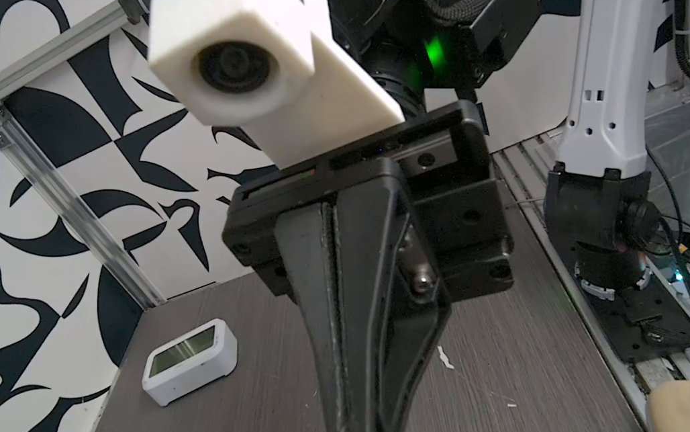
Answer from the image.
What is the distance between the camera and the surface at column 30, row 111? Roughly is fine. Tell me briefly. 724 millimetres.
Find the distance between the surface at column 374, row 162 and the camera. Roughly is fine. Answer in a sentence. It's roughly 150 millimetres from the lens.
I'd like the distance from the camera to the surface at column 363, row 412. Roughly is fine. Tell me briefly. About 118 millimetres.
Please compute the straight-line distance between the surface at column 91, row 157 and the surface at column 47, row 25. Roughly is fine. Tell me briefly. ~206 millimetres
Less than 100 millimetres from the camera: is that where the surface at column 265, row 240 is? nope
